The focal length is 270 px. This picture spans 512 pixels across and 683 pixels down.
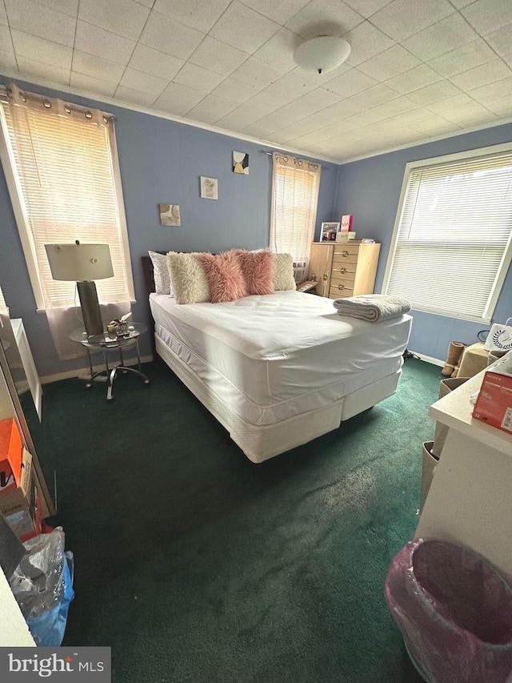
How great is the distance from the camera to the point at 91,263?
197 cm

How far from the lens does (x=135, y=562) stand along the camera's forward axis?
3.68ft

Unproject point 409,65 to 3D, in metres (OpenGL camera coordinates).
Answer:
(0.98, 1.76, -1.72)

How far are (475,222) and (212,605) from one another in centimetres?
365

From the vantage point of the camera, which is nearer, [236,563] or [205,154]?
[236,563]

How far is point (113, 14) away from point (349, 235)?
294 cm

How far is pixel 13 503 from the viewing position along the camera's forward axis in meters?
0.96

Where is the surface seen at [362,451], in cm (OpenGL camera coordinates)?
(69, -72, -177)

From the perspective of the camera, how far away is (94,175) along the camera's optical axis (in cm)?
232

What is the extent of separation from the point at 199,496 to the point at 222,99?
2.91 meters

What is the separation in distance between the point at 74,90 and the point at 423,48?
2.47m

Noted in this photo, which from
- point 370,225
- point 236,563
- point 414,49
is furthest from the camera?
point 370,225

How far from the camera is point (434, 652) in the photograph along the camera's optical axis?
69 cm

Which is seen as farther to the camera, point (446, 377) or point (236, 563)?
point (446, 377)

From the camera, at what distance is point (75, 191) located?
7.43 ft

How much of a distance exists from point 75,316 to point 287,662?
2674 mm

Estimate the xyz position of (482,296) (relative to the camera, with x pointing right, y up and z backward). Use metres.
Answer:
(2.32, 0.46, -2.75)

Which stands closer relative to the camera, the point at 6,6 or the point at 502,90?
the point at 6,6

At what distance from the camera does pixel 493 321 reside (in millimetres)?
2713

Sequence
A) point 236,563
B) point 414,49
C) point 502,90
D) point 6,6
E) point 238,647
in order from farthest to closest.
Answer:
point 502,90 > point 414,49 > point 6,6 > point 236,563 > point 238,647

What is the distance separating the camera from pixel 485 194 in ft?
8.64

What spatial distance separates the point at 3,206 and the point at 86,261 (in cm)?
81

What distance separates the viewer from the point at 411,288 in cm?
333
